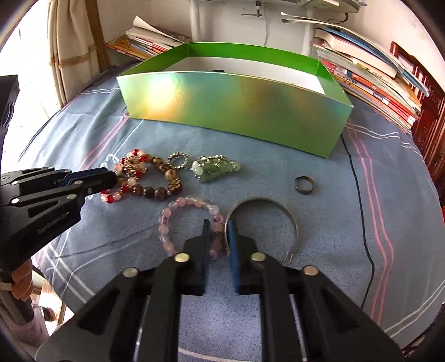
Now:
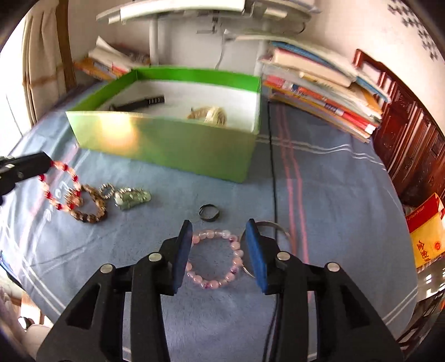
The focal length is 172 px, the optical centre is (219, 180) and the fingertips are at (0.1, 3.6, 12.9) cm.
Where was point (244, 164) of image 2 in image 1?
[334, 137]
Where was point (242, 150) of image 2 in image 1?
[336, 120]
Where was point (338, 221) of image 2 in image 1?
[400, 203]
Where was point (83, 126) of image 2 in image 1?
[139, 89]
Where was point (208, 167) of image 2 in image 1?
[297, 138]
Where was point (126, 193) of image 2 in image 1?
[209, 161]
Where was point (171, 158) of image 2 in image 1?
[256, 126]
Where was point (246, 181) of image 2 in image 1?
[329, 156]
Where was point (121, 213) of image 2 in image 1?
[201, 185]
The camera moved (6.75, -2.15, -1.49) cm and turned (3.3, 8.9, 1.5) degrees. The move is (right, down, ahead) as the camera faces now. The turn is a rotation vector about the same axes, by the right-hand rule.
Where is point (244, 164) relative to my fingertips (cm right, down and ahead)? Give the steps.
Same point in image 1: (334, 137)
Lens distortion: too large to triangulate
Depth ≈ 17.7 cm
Right of the camera = (x - centre x) × depth / focal length = (244 - 219) × 17.7 / 172 = 2.6 cm
Down from the camera = (y - centre y) × depth / focal length = (164 - 180) × 17.7 / 172 = -1.6 cm
Offset = (right, down, depth) - fingertips = (2.6, -1.6, 17.7) - (0.1, 3.6, 12.9) = (2.5, -5.2, 4.8) cm
If I closed now, would that point be between the fingertips? no
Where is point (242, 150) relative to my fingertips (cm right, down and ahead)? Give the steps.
Same point in image 1: (336, 120)
Lens distortion: too large to triangulate
Depth ≈ 16.3 cm
Right of the camera ≈ 2.2 cm
Down from the camera ≈ -3.0 cm
Offset = (right, down, depth) - fingertips = (2.2, -3.0, 16.3) - (0.1, 3.6, 12.9) = (2.1, -6.6, 3.4) cm
If I closed now, would that point be between the fingertips? no
